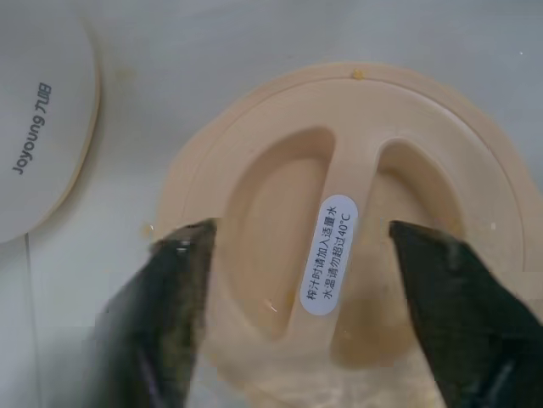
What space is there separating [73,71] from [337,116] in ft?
0.377

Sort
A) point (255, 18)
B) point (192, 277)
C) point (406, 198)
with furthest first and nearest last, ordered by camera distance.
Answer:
point (255, 18), point (406, 198), point (192, 277)

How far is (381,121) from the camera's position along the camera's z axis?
4.44 inches

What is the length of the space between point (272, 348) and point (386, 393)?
39mm

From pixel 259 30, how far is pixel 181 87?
0.144 ft

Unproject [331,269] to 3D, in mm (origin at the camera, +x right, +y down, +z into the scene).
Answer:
(20, 20, 109)

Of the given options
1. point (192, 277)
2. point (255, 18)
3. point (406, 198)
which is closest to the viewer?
point (192, 277)

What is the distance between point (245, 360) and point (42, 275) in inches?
4.76

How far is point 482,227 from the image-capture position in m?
0.105

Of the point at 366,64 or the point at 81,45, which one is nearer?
the point at 366,64

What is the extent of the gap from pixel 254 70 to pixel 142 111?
0.058 m

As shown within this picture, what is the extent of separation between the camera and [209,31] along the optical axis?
0.504 feet

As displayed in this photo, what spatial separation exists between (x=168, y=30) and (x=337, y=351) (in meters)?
0.159

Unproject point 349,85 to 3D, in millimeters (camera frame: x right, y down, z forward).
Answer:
(29, -43, 118)

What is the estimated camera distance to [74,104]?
0.469ft

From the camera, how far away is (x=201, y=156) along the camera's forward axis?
0.131m

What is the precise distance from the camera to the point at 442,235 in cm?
8.4

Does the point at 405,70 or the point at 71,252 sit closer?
the point at 405,70

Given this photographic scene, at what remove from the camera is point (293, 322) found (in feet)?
0.364

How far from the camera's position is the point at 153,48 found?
16.0 cm

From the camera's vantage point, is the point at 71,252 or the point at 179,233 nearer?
the point at 179,233

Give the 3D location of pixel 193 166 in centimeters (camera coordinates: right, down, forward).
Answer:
(-3.0, -1.6, 13.2)

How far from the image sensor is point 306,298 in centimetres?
10.9
